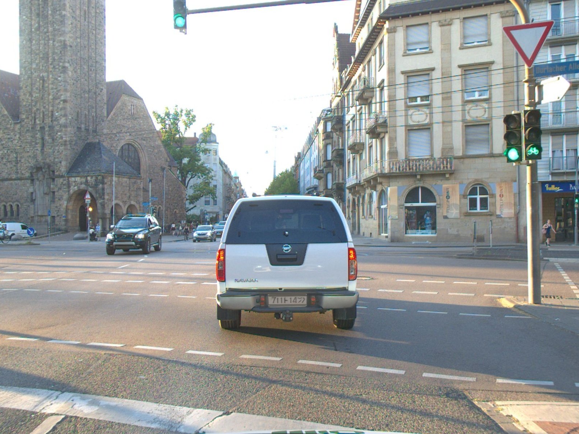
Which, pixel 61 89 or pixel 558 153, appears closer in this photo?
pixel 558 153

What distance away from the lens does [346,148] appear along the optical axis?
64.5 metres

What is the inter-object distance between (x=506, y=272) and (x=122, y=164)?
2376 inches

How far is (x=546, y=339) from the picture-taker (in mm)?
7136

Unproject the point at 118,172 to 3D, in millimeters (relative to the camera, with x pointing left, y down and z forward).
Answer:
(19691, -4882, 67219)

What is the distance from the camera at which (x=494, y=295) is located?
1113 centimetres

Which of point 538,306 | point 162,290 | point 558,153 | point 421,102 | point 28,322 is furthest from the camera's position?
point 421,102

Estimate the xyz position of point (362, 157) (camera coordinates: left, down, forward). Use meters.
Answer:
(-6.72, -5.20, 53.57)

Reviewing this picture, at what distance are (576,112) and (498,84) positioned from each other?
5.14 m

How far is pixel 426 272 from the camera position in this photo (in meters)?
15.2

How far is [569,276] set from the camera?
14.3 m

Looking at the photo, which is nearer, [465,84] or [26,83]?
[465,84]

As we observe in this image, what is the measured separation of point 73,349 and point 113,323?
5.67ft

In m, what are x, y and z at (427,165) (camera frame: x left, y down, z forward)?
(-9.54, -3.43, 40.53)

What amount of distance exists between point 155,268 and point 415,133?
91.1 feet

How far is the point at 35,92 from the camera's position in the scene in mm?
68817

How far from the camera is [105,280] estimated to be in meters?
14.6

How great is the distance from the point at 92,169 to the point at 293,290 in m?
63.6

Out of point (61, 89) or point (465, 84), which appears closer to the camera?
point (465, 84)

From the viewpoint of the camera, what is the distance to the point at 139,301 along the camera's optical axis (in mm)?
10594

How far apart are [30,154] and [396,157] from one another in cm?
4694

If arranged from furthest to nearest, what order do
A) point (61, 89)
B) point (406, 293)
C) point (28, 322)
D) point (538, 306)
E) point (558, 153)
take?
1. point (61, 89)
2. point (558, 153)
3. point (406, 293)
4. point (538, 306)
5. point (28, 322)

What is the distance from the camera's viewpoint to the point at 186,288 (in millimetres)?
12646
